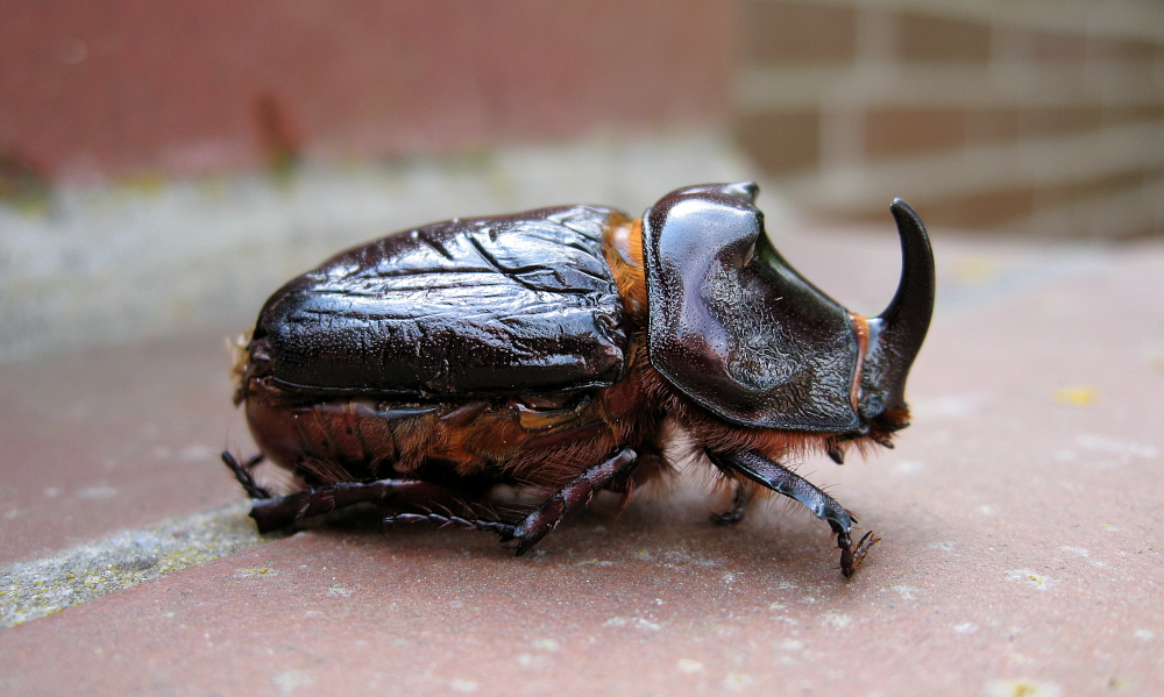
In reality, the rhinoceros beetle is 1.6 centimeters wide.
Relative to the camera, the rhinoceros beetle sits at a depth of 7.2 centimeters.
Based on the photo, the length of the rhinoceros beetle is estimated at 3.8 centimeters.
